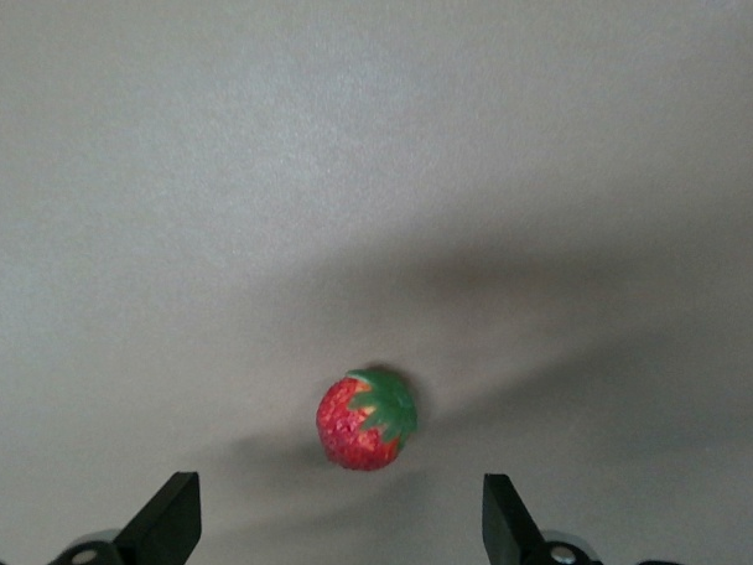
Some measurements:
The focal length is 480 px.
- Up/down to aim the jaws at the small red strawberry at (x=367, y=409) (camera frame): Up
